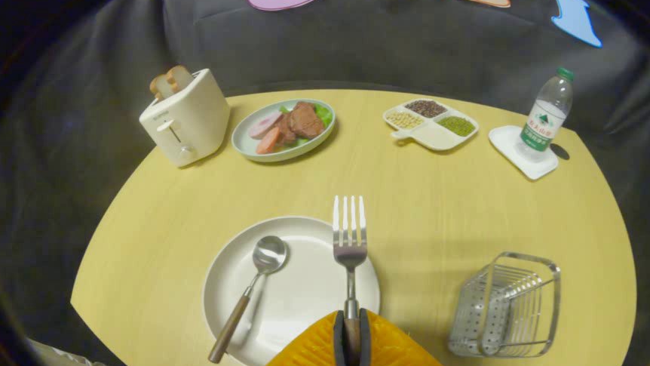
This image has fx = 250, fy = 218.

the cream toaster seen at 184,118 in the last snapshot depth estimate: 41.7 cm
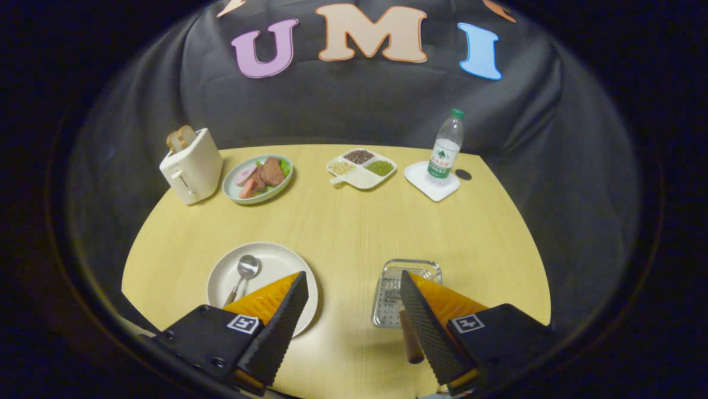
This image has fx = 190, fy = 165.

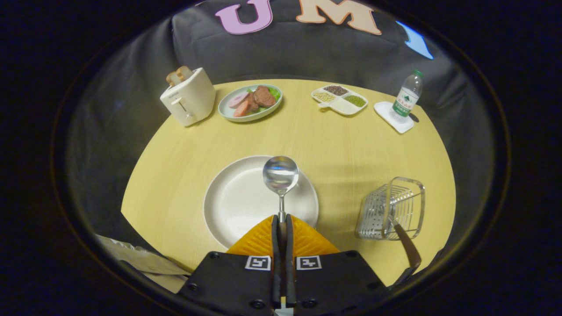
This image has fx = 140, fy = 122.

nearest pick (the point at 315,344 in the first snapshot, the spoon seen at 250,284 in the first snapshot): the point at 315,344 in the first snapshot
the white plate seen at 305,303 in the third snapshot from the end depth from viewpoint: 25.8 cm
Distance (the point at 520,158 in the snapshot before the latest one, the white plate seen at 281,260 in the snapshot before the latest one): 85.3 cm
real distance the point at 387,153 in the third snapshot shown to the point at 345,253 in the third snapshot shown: 34.0 cm
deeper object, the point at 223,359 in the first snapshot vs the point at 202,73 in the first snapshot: the point at 202,73 in the first snapshot
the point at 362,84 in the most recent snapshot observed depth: 48.8 cm
